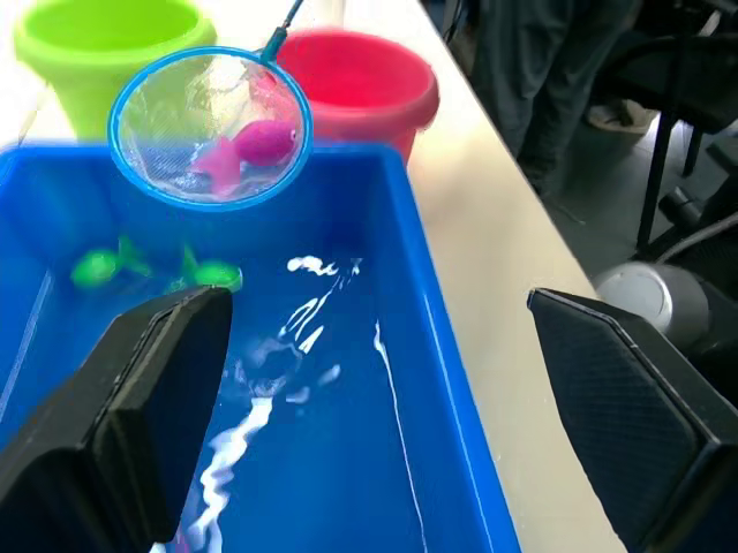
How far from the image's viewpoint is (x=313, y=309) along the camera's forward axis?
22.0 centimetres

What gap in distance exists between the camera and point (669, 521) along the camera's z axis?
60mm

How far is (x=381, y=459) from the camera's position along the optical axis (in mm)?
179

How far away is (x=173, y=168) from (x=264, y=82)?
5.1 centimetres

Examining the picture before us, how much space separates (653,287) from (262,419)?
28.7cm

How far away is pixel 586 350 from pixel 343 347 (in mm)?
143

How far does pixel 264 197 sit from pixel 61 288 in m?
0.12

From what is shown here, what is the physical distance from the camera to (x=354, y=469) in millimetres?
176

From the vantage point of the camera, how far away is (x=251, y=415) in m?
0.18

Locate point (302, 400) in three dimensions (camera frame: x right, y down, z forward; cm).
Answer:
(-2.8, 5.1, 19.1)

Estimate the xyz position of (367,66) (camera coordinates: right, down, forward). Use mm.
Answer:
(-1, -142, 296)

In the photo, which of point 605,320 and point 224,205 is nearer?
point 605,320

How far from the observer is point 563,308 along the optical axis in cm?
8.4

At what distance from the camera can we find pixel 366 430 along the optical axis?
0.19 m

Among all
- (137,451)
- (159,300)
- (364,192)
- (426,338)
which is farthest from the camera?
(364,192)

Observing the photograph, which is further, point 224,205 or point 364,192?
point 364,192

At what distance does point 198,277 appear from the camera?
0.22 m
